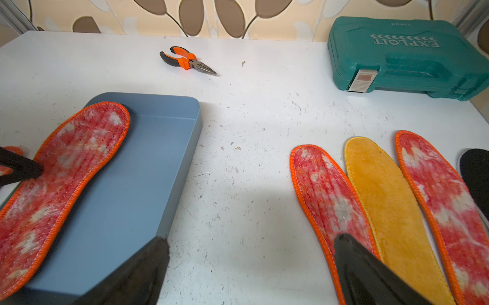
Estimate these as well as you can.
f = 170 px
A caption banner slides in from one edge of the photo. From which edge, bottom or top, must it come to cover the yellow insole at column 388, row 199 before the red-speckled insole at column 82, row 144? Bottom.
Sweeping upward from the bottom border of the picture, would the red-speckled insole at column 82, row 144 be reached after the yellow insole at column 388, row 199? Yes.
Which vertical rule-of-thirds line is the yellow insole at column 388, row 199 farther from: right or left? Left.
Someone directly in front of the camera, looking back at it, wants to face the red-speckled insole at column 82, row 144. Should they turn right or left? Right.
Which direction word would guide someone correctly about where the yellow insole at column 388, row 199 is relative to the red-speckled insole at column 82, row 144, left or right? Right.
